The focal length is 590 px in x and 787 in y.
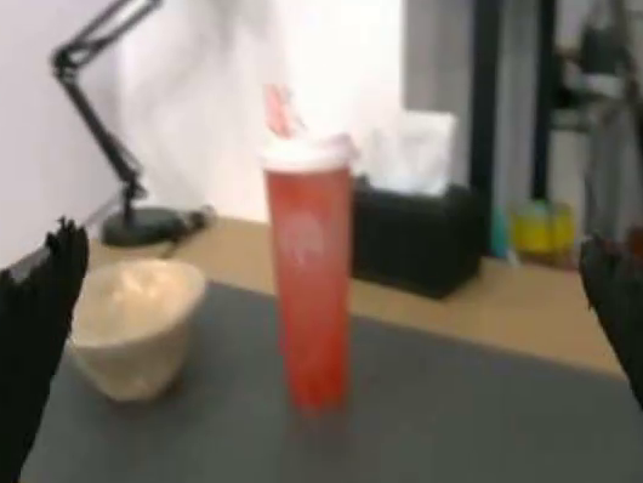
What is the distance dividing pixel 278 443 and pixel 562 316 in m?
0.41

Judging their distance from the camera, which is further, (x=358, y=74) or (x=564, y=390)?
(x=358, y=74)

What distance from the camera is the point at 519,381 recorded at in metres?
0.59

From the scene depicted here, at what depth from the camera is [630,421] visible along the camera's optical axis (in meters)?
0.53

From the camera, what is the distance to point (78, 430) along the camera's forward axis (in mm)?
511

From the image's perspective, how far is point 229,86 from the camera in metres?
1.16

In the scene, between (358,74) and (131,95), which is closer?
(358,74)

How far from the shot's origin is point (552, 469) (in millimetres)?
476

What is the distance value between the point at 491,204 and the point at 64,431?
0.79 m

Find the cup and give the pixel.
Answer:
[312,280]

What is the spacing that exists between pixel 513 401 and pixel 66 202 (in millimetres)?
1095

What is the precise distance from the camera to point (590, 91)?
6.950 feet

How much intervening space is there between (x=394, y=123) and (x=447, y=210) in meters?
0.15

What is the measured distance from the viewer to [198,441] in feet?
1.65

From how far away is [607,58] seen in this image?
234.6cm

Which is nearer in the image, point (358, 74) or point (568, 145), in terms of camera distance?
point (358, 74)

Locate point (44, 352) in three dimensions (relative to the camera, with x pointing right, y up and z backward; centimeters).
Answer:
(-4.7, -1.4, -9.6)

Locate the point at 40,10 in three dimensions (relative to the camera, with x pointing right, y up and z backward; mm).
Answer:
(-607, 374, -1230)
